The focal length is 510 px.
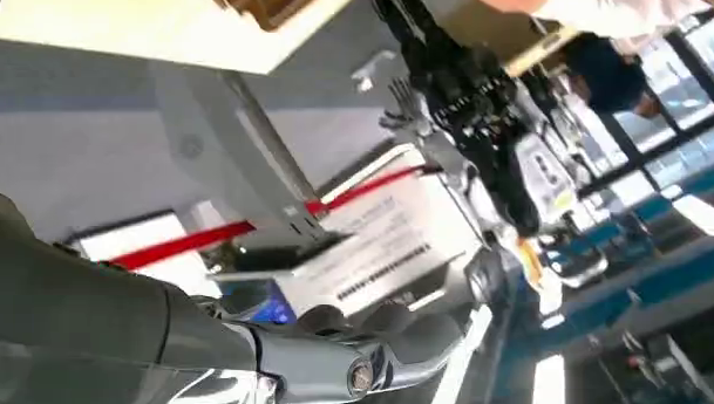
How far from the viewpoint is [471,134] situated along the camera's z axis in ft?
7.260

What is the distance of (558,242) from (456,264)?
582.2cm

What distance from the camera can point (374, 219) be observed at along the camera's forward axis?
8.233m

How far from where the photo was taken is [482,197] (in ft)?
6.831

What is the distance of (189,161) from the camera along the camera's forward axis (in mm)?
1608

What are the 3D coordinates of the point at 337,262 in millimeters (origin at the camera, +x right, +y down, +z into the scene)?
(-346, 1005, 8446)

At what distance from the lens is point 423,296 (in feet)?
26.675

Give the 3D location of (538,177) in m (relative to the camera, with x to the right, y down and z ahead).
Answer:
(0.746, -0.103, 2.142)

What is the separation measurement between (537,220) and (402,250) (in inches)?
239.76

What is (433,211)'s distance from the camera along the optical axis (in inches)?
316.06

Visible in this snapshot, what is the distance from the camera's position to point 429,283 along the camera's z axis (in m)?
8.091

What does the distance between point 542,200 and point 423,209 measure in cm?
594.2

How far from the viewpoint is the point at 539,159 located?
2162mm

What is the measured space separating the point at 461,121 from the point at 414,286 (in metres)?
6.211

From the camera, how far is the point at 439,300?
807.9 cm

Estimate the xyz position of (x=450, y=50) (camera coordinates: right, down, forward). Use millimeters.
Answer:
(422, -688, 2313)
